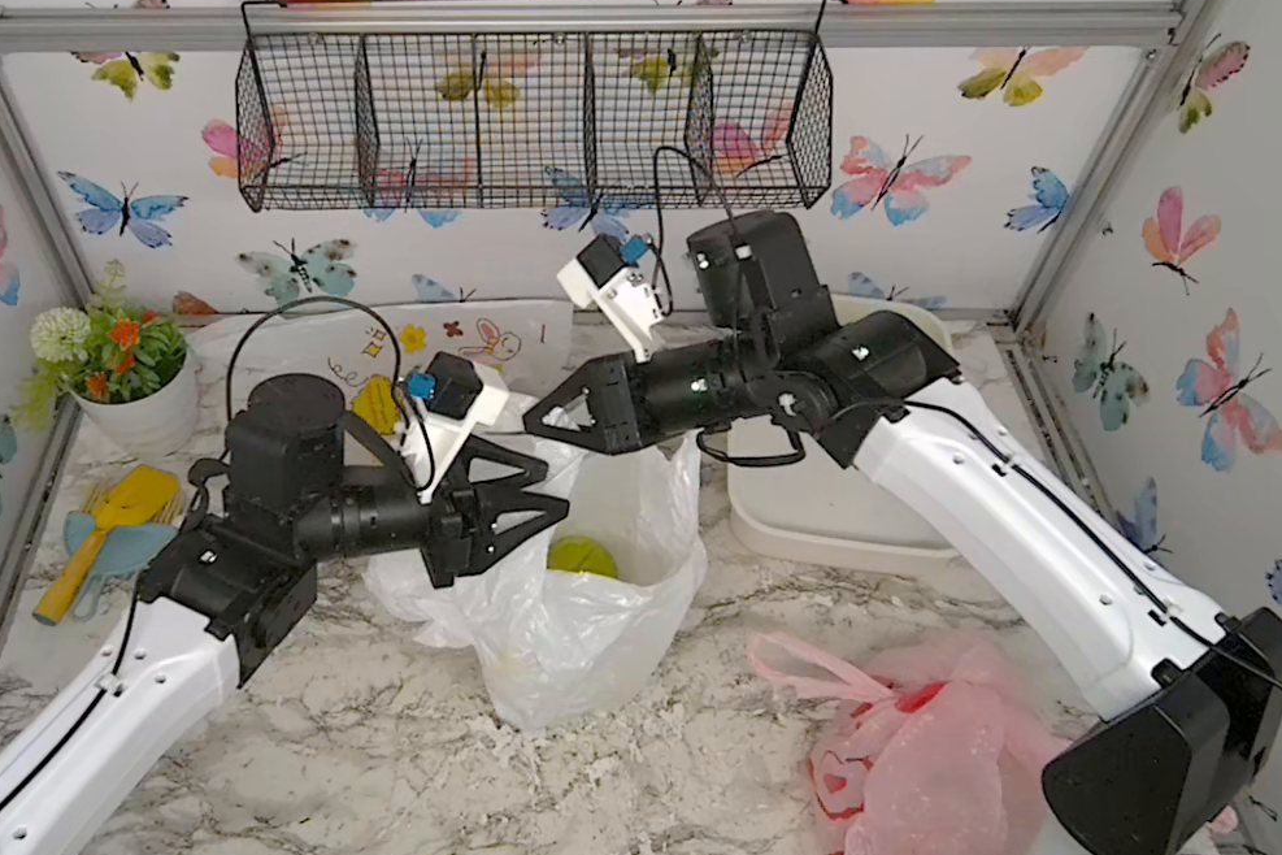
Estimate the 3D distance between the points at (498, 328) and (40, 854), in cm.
81.2
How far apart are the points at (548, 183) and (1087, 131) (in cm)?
58.3
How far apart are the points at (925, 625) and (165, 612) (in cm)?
74.7
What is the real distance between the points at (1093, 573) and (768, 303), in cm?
22.1
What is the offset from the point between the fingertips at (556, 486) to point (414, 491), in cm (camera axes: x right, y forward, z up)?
-9.4, -5.8, 0.1
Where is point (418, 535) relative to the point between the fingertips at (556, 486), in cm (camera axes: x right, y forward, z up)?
-9.2, -5.5, -2.8
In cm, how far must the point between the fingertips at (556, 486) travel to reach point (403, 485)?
11.7
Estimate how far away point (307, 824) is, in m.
0.851
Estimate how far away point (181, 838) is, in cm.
84.3
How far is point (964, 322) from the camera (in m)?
1.232
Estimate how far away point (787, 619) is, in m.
0.975
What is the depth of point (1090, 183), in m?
1.096
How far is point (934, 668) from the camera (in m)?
0.771
